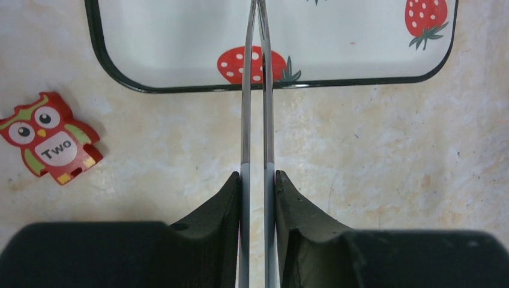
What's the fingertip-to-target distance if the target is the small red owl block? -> 18.1 cm
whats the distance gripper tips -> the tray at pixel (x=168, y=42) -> 15.8 cm
